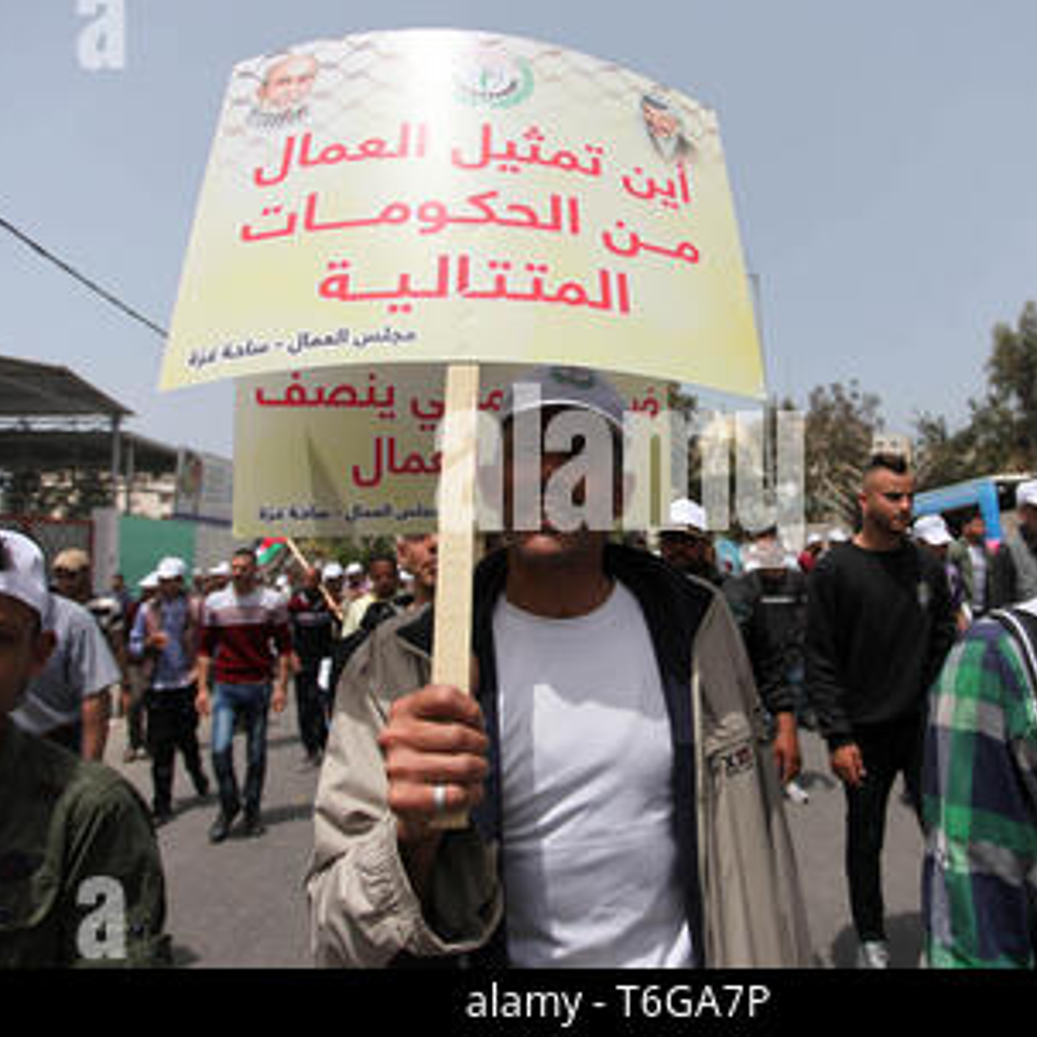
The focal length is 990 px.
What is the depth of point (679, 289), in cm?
132.9
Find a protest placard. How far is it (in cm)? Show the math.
Position in the image: (463, 217)
Endpoints: (203, 203), (737, 237)
Span in pixels = sqrt((737 - 203)**2 + (237 - 203)**2) = 535 px
True span ~ 68.7 cm
Depth = focal length * true span / span in pixels = 990 * 68.7 / 535 = 127.1 cm
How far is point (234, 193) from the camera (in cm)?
129.8
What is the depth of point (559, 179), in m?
1.29
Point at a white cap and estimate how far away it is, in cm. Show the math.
Position in the image: (569, 391)
Endpoints: (515, 385), (624, 402)
Span in pixels = sqrt((624 - 515)**2 + (402 - 385)**2) = 110 px
True span ~ 15.9 cm
Depth = focal length * true span / span in pixels = 990 * 15.9 / 110 = 143.1 cm
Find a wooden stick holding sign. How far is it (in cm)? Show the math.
Position in the image: (456, 542)
Endpoints: (446, 826), (460, 364)
Span in pixels = sqrt((460 - 446)**2 + (826 - 364)**2) = 462 px
True span ~ 54.1 cm
Depth = focal length * true span / span in pixels = 990 * 54.1 / 462 = 115.9 cm
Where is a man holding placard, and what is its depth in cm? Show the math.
Position in the image: (556, 754)
Endpoints: (535, 959), (604, 385)
Span in pixels = sqrt((604 - 535)**2 + (959 - 385)**2) = 578 px
True span ~ 78.7 cm
Depth = focal length * true span / span in pixels = 990 * 78.7 / 578 = 134.8 cm
